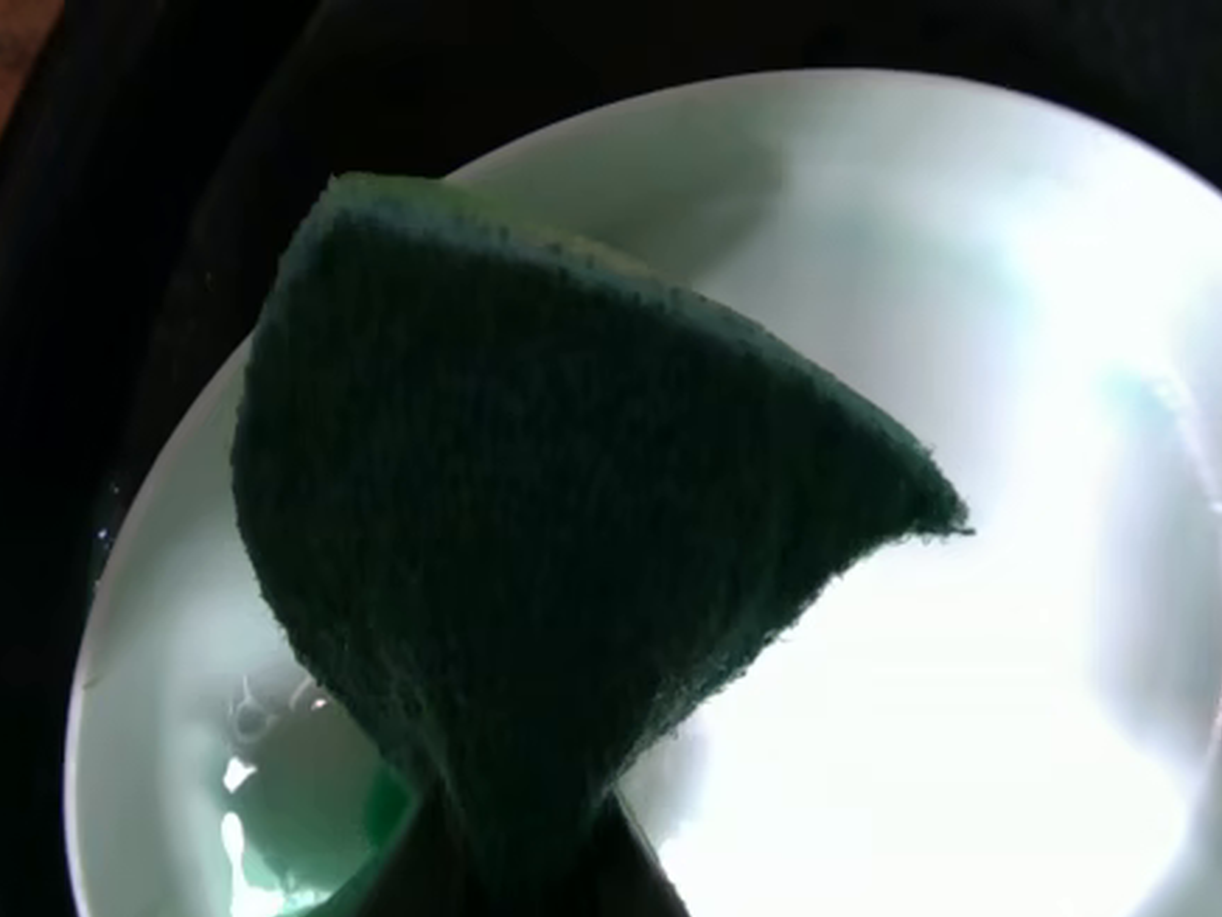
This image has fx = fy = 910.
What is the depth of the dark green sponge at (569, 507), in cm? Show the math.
Actual span ≈ 6.0 cm
Opposite edges: (318, 206), (719, 686)
Apparent span = sqrt((719 - 318)^2 + (686 - 206)^2) = 625 px
Depth = focal length * actual span / apparent span = 910 * 6.0 / 625 = 8.7 cm
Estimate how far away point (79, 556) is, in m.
0.116
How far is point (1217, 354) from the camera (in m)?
0.127
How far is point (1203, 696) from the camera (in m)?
0.149
